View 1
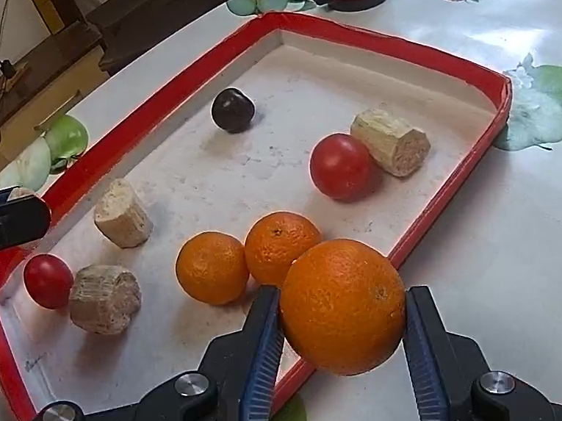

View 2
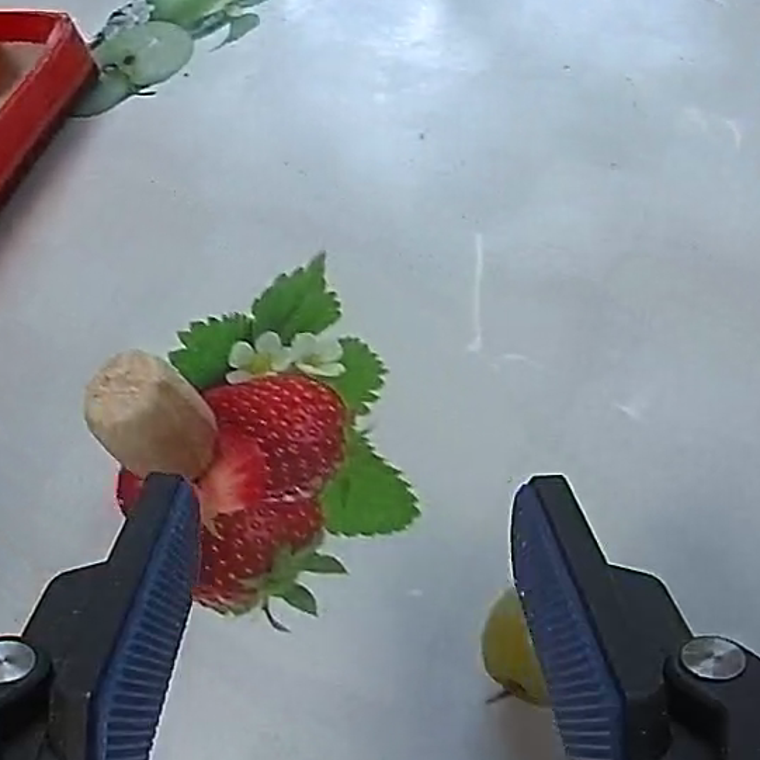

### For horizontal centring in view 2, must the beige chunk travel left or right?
Right.

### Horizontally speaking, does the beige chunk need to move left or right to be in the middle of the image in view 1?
Left.

